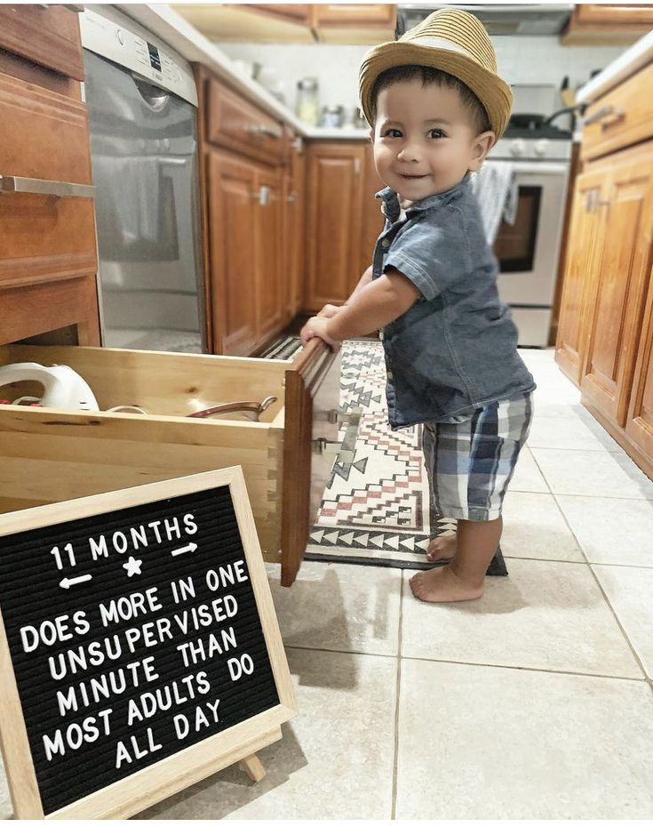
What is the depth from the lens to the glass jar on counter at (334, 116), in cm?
310.4
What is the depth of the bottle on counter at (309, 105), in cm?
320.3
